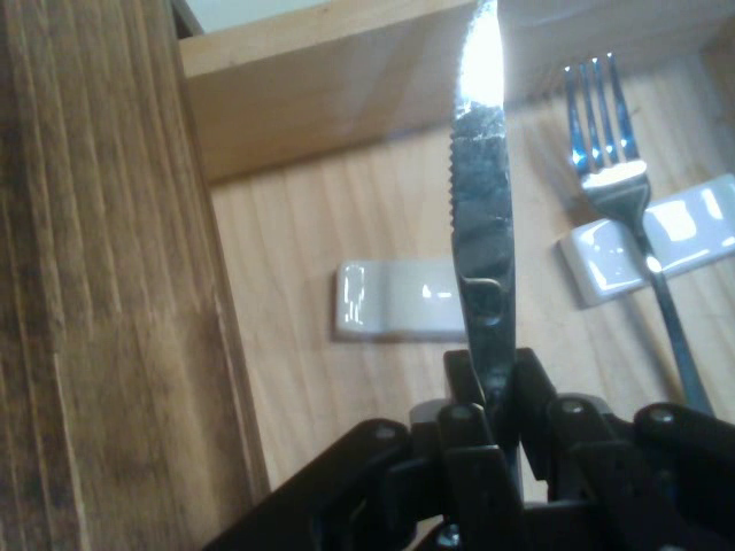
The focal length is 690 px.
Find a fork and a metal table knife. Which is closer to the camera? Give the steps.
Fork: pixel (613, 178), depth ≈ 30.2 cm
Metal table knife: pixel (480, 178), depth ≈ 16.1 cm
Depths: 16.1 < 30.2
Closer to the camera: metal table knife
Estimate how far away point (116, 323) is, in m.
0.208
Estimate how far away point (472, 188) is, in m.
0.162
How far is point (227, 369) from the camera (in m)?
0.203
